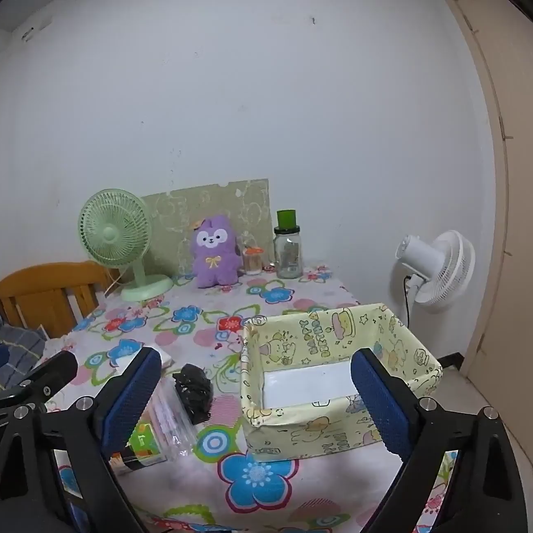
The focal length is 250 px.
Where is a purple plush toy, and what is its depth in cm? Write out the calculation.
Pixel: (217, 261)
Endpoints: (192, 253), (235, 248)
Span in pixels = √((235 - 192)² + (253 - 248)²) = 43 px
Actual span ≈ 12.4 cm
Depth = focal length · actual span / span in pixels = 250 · 12.4 / 43 = 72.1 cm
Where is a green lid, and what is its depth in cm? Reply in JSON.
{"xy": [288, 215], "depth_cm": 65.0}
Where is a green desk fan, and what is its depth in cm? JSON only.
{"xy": [115, 219], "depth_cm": 54.3}
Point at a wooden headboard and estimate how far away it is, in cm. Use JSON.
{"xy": [42, 304], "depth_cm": 82.1}
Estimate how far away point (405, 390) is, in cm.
7.3
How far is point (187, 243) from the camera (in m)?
0.802
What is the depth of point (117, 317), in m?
0.573
